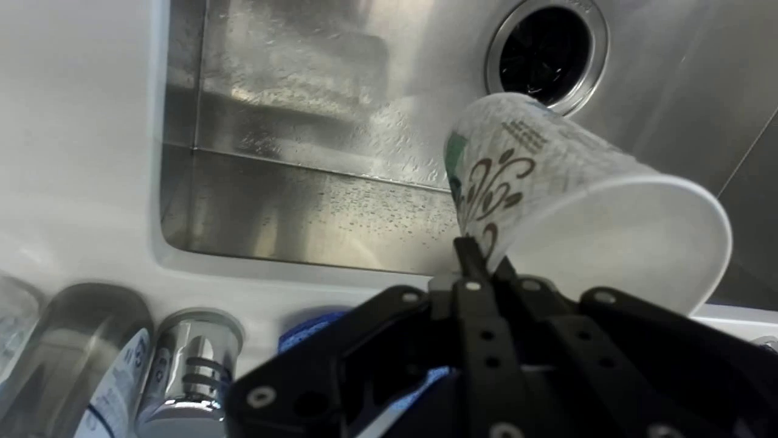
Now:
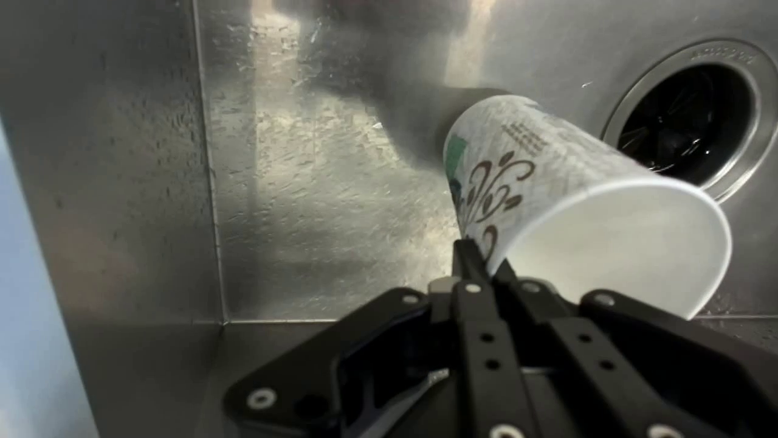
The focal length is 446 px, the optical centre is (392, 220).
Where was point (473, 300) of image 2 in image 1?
on the gripper
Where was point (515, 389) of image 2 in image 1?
on the gripper
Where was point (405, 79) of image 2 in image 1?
out of view
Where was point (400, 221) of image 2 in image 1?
[346, 91]
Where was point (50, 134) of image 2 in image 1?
out of view
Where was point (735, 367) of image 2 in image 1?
on the gripper
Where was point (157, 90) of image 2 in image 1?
out of view
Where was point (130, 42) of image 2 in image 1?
out of view
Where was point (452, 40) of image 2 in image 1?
out of view
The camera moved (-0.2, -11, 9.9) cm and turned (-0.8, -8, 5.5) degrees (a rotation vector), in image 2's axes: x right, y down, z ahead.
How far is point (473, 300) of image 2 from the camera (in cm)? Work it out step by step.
Match in image 1: it moves with the camera, so can't triangulate
Depth ≈ 11.9 cm
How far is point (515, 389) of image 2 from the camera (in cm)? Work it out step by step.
Match in image 1: it moves with the camera, so can't triangulate
Depth ≈ 7.9 cm
